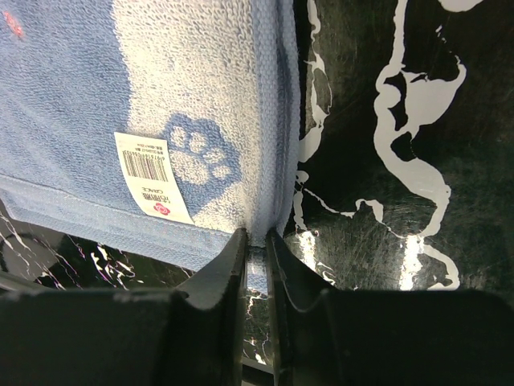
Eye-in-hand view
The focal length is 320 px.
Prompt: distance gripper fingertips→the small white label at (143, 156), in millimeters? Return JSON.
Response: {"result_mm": 64}

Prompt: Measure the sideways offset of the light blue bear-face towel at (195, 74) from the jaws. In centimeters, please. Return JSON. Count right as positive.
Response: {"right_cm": -2.1}

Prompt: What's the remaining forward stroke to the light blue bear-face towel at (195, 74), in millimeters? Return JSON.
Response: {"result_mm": 22}

